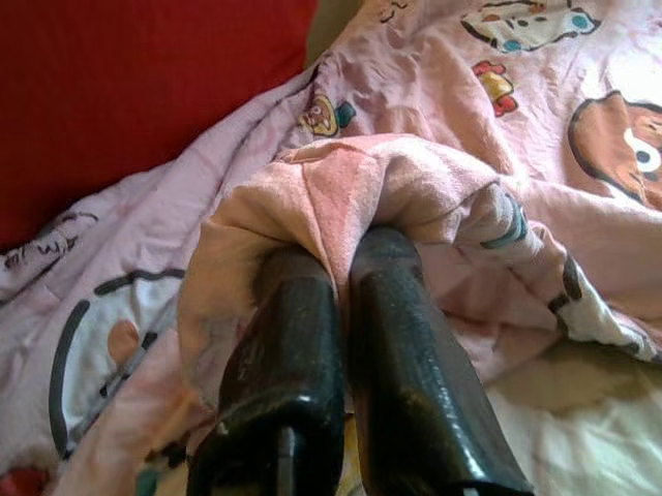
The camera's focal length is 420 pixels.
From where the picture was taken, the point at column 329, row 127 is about 54.5 centimeters away.
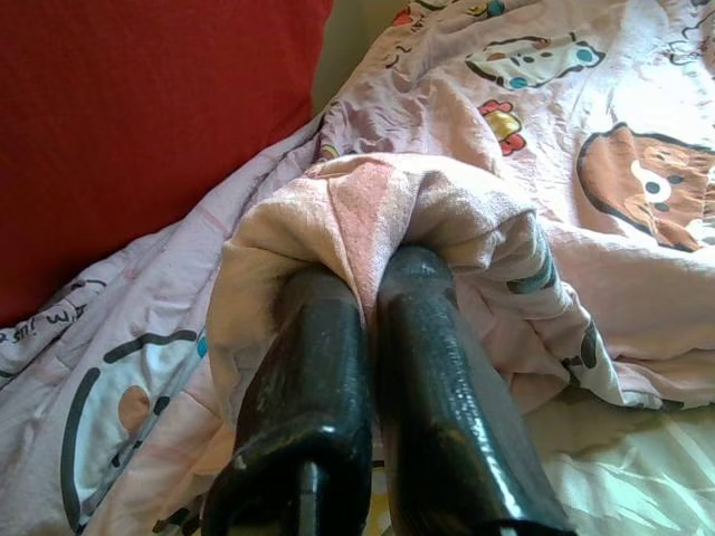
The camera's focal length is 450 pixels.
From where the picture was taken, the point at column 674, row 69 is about 64.4 centimeters away.
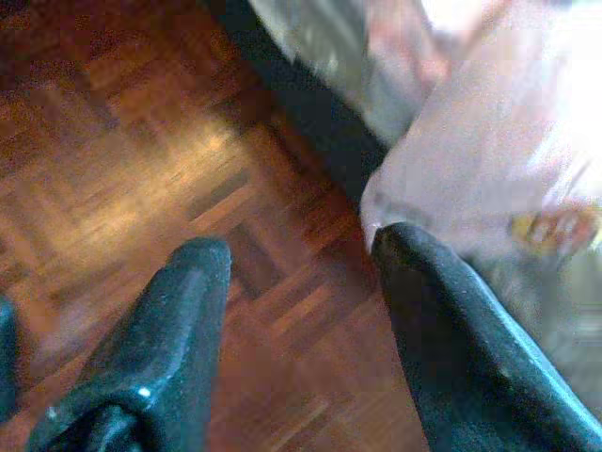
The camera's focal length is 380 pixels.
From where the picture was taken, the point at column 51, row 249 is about 65.6 centimeters away.
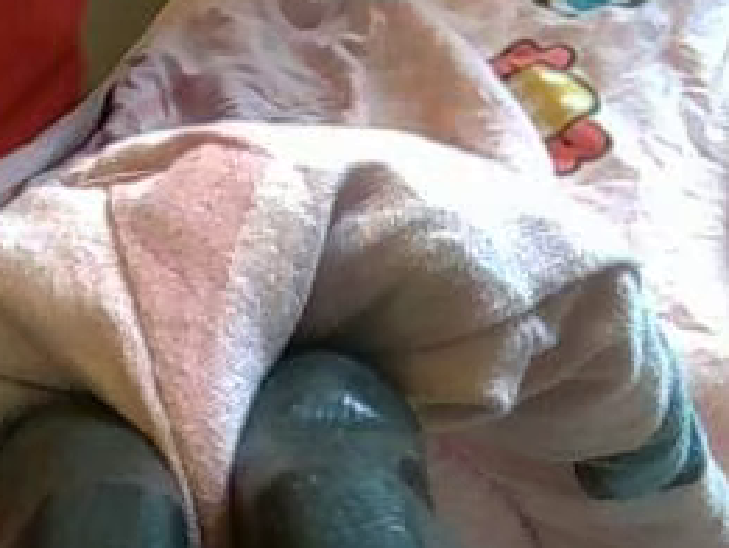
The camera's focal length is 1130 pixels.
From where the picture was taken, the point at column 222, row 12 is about 76.6 centimeters away.
